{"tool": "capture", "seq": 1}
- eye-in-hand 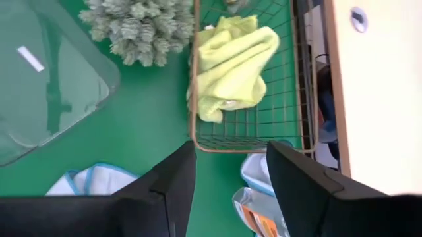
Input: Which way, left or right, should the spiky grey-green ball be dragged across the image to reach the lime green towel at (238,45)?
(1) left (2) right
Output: (2)
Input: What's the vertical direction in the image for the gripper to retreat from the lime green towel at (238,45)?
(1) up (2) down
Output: (2)
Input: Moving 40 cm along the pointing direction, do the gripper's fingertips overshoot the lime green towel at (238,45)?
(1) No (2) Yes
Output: (2)
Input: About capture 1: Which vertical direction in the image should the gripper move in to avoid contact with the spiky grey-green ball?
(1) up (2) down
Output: (2)
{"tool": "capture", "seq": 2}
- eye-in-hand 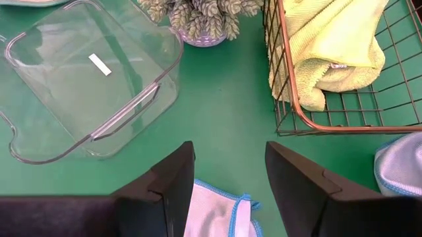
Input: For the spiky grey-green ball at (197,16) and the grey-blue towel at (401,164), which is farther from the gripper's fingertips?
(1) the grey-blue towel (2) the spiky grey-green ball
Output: (1)
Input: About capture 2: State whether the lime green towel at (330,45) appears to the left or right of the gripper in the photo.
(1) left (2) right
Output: (2)
